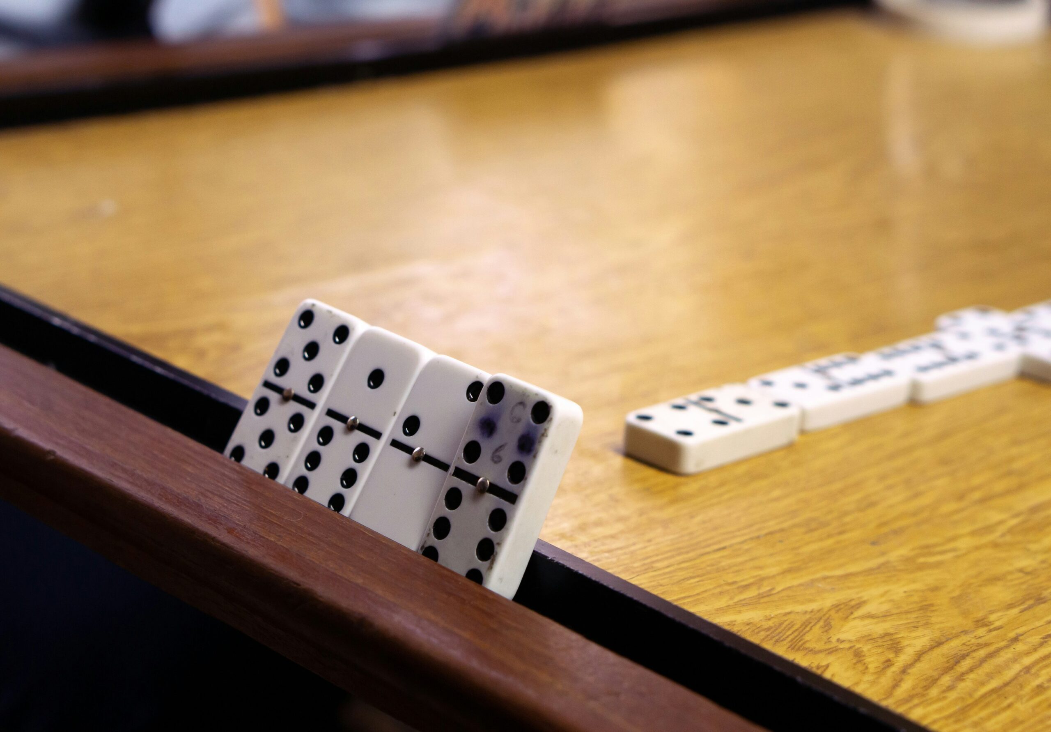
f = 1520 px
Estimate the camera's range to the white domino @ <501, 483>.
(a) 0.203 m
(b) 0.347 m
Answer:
b
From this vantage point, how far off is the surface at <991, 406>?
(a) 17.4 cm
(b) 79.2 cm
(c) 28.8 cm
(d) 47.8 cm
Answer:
d
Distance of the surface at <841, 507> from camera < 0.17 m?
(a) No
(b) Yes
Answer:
a
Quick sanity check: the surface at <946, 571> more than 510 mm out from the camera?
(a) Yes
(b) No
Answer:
b
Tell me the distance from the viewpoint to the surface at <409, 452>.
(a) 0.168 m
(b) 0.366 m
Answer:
b
